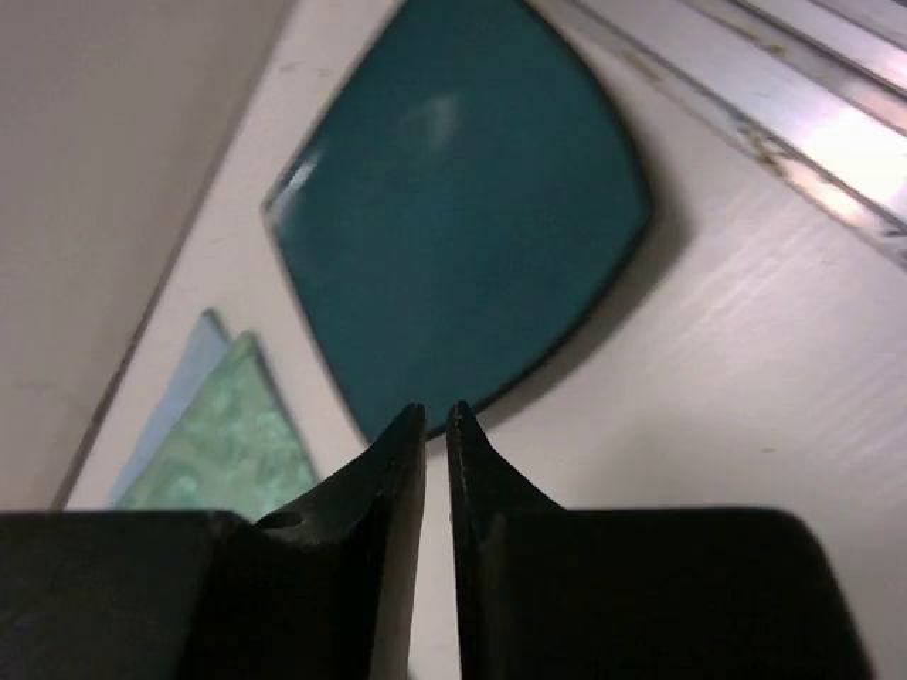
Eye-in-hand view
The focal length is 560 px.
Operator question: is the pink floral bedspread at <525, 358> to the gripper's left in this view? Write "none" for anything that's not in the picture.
none
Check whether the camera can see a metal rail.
Yes
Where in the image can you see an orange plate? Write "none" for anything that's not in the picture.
none
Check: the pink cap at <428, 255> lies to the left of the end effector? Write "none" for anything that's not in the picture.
none
